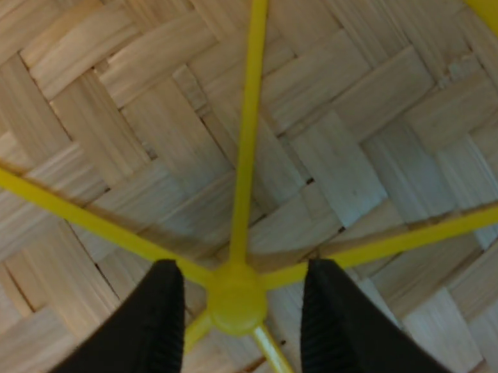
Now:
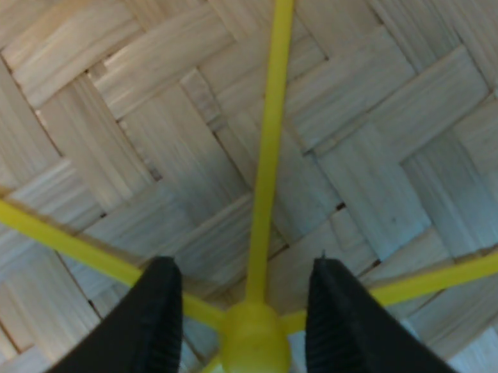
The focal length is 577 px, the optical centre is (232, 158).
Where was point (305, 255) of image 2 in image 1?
[280, 223]
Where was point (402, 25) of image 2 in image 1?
[359, 28]
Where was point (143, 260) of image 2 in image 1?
[141, 227]
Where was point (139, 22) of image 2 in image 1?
[137, 26]
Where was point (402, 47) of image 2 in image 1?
[359, 46]
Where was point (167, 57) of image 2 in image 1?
[161, 55]
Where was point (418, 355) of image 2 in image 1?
on the gripper
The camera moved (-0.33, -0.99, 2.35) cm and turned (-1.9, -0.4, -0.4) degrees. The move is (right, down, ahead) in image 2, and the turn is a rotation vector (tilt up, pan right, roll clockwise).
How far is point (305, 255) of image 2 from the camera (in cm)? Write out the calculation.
Match in image 1: (280, 223)
Lens distortion: small
Without the rotation = (280, 223) rotated by (1.9, 0.4, 0.4) degrees = (284, 204)
Shift in y = 204 - 255 = -51 px
Pixels from centre = 204 - 158 = 46 px
Depth = (focal length * move down - pixels from centre * move ahead) / shift = (577 * (-0.99) - 46 * 2.35) / (-51) = (-571.23 - 108.1) / (-51) = -679.33 / (-51) = 13.3 cm
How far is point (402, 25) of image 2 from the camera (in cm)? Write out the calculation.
Match in image 1: (359, 28)
Lens distortion: small
Without the rotation = (359, 28) rotated by (1.9, 0.4, 0.4) degrees = (365, 8)
Shift in x = 365 - 402 = -37 px
Pixels from centre = 365 - 232 = 133 px
Depth = (focal length * move right - pixels from centre * move ahead) / shift = (577 * (-0.33) - 133 * 2.35) / (-37) = (-190.41 - 312.55) / (-37) = -502.96 / (-37) = 13.6 cm
